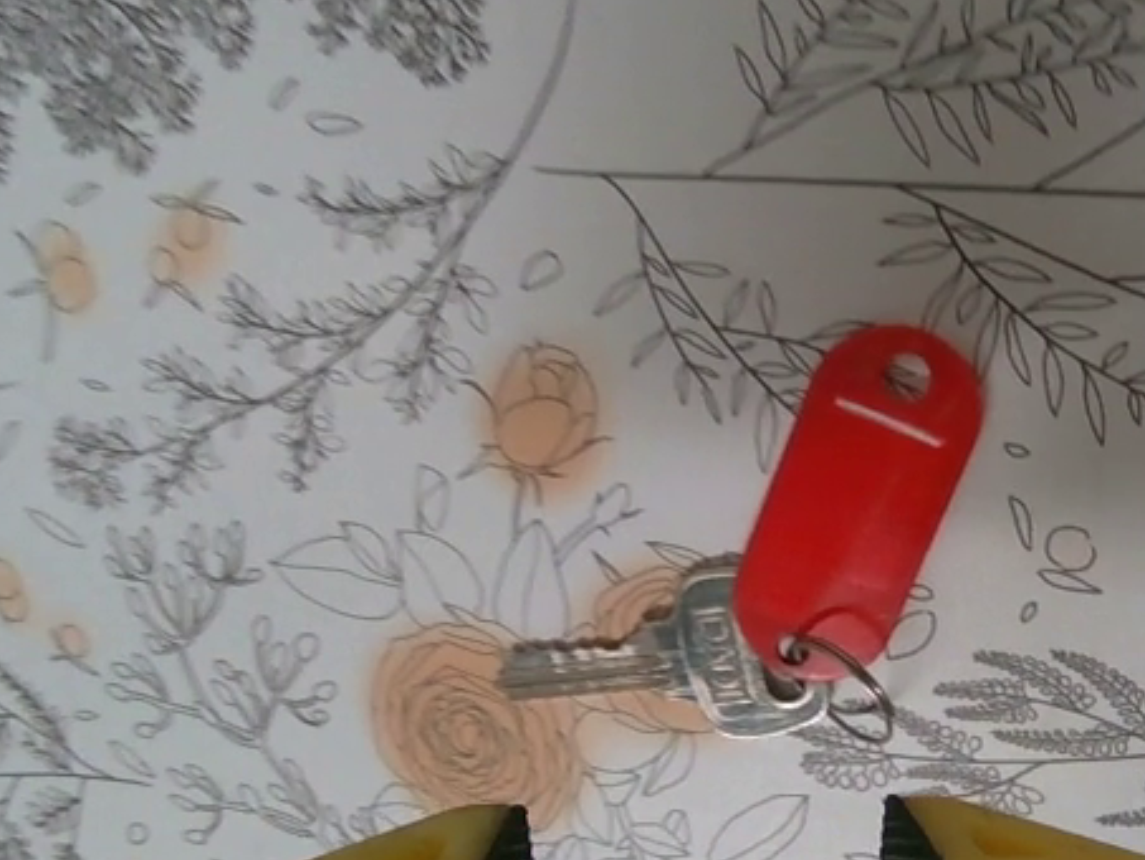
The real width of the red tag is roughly 0.022 metres.
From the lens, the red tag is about 0.123 metres away.
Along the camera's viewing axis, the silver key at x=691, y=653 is 0.142 metres out.
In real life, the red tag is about 0.049 metres long.
